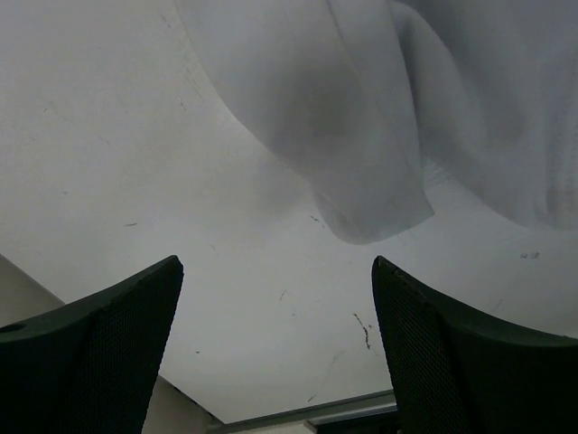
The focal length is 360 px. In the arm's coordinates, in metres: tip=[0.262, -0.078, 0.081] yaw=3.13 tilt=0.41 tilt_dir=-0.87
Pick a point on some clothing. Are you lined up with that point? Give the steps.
Clothing: at (359, 89)
Going straight down, the gripper lands at: (312, 186)
Error right in the image ≈ 0.022 m
Error up in the image ≈ 0.056 m
Image right, in the arm's axes = (cos(yaw), sin(yaw)) = (cos(3.13), sin(3.13)) = (-1.000, 0.012)
Image up, in the arm's axes = (-sin(yaw), cos(yaw)) = (-0.012, -1.000)
Move = error right × image right + error up × image up = 0.022 × (-1.000, 0.012) + 0.056 × (-0.012, -1.000) = (-0.023, -0.056) m
New position = tip + move = (0.262, -0.078) + (-0.023, -0.056) = (0.239, -0.134) m
Length of the move = √((-0.023)² + (-0.056)²) = 0.061 m
Lined up (within 0.02 m)? 0.061 ≥ 0.02, so no
